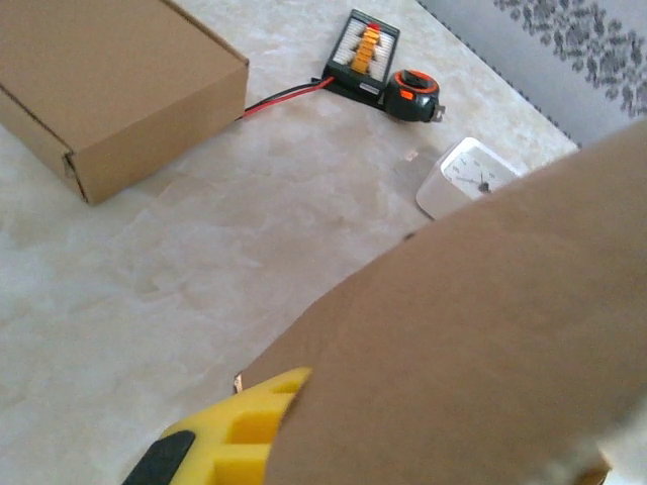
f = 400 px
In the real scene, point column 117, row 360 and point column 110, row 448 are separated by 46 mm, point to point.
Between the black-and-orange tape measure near column 414, row 95 and point column 99, row 79, the one more in the foreground is point column 99, row 79.
The vector from point column 154, row 204 to the black-and-orange tape measure near column 414, row 95 has a length of 266 mm.
